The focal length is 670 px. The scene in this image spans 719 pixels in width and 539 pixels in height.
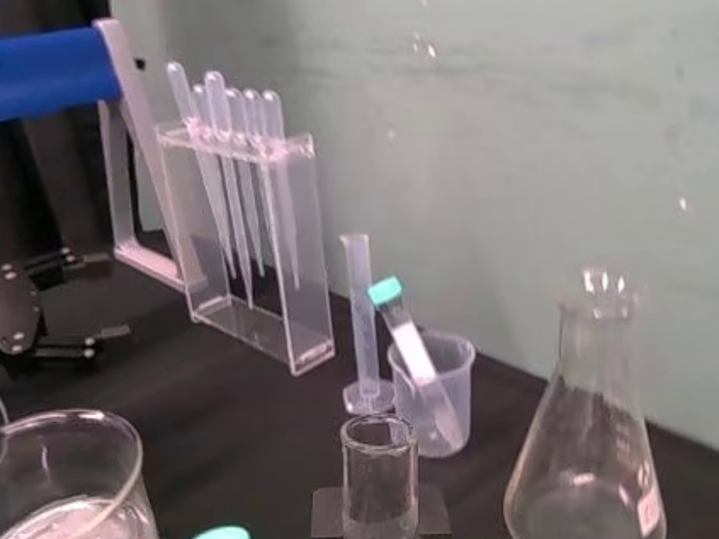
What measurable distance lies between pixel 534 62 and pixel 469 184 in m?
0.18

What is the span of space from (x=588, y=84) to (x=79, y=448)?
1.977 ft

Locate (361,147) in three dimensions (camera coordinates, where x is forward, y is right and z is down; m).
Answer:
(0.999, 0.002, -0.182)

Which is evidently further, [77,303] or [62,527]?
[77,303]

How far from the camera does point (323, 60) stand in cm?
98.7

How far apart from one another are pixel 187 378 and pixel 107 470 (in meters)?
0.24

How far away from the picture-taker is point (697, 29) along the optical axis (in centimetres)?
60.3

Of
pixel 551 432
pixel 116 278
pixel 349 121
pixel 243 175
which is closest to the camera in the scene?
pixel 551 432

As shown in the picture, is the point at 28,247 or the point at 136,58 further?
the point at 136,58

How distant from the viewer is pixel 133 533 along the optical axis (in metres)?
0.28

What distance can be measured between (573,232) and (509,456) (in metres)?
0.42

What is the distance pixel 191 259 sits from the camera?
2.102ft

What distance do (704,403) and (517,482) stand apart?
0.48 meters

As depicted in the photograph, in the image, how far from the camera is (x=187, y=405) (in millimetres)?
514

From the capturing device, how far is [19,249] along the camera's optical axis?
3.532ft

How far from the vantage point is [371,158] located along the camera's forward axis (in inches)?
39.08

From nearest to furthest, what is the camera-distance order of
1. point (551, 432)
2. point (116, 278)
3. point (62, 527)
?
point (62, 527) < point (551, 432) < point (116, 278)

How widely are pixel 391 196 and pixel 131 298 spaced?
0.43 m

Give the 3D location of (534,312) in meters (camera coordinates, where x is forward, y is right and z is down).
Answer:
(0.873, 0.226, 0.055)

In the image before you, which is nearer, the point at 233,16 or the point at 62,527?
the point at 62,527

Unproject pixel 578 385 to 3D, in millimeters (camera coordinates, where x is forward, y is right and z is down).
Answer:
(325, 105, 56)

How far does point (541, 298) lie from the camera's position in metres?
0.86

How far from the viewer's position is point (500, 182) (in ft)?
2.74
